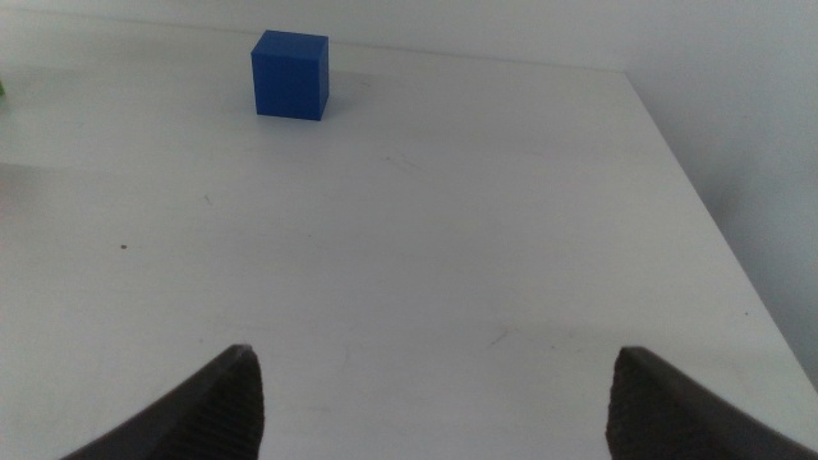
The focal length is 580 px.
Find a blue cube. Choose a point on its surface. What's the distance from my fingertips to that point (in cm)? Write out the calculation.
Where the fingertips would meet: at (436, 388), depth ≈ 11.9 cm
Blue cube: at (290, 55), depth ≈ 44.0 cm
Ahead = object depth - fingertip depth = 44.0 - 11.9 = 32.1 cm
Right of the fingertips ≈ -9.1 cm
Down from the fingertips ≈ -16.7 cm
Total distance = √(ahead² + right² + down²) = √(32.1² + (-9.1)² + (-16.7)²) = 37.3 cm
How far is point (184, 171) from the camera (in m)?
0.400
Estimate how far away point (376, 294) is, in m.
0.324
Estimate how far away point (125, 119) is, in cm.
44.8
